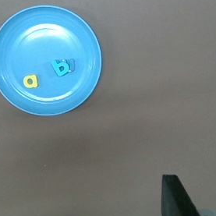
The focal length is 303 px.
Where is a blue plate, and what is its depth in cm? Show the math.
Pixel: (43, 33)
Edges: (45, 5), (45, 115)
Span in the image = 115 - 5 = 110 px
Actual span ~ 19.6 cm
Depth = focal length * actual span / span in the image = 303 * 19.6 / 110 = 54.0 cm
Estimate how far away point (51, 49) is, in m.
0.551
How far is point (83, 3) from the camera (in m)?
0.554
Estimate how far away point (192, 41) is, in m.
0.571
